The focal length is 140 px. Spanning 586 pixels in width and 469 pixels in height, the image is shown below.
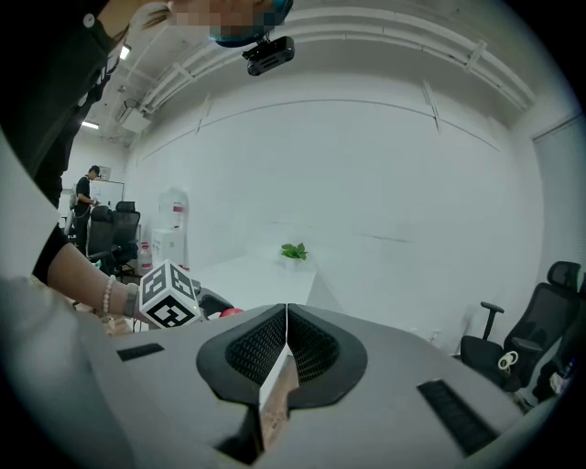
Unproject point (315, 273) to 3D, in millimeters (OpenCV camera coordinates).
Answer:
(159, 274, 927)

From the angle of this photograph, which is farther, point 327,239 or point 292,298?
point 327,239

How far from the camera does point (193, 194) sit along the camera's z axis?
4.176ft

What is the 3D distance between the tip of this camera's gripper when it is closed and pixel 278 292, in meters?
0.56

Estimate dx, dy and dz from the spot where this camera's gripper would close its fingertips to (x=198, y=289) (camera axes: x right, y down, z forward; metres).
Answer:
(-0.172, 0.052, 0.117)

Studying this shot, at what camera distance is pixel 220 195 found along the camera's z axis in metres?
1.16

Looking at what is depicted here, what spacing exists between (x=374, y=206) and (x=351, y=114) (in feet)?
2.45

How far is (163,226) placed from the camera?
115.1cm

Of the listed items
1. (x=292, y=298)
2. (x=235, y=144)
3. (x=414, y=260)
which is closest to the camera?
(x=292, y=298)

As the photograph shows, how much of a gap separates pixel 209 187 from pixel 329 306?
4.932 ft

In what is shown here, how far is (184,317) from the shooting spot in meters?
0.15

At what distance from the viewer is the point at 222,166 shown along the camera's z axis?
3.752 ft

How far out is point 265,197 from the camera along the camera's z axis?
1040 millimetres

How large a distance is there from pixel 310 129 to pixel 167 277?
1192 millimetres

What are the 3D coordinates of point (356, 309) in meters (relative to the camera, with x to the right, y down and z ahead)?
(0.474, 0.557, 0.895)

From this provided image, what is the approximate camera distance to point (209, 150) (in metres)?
1.19

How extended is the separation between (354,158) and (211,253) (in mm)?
1464

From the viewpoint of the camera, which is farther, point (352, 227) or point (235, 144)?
point (235, 144)

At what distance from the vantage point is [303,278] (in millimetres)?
824

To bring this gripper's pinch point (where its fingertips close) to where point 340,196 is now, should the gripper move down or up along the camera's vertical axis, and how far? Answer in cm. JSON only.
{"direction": "up", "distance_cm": 30.7}

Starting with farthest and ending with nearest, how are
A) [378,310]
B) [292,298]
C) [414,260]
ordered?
[378,310] > [414,260] > [292,298]

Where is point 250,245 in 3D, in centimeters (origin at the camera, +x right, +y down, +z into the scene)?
(-34.4, 9.2, 110.2)

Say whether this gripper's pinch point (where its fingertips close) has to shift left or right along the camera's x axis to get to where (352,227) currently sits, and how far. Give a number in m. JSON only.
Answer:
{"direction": "right", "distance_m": 0.412}

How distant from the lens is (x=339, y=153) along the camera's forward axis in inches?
34.34

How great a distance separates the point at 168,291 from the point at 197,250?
143.3 cm

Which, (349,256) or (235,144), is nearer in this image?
(349,256)

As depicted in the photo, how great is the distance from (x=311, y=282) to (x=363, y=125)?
1168 millimetres
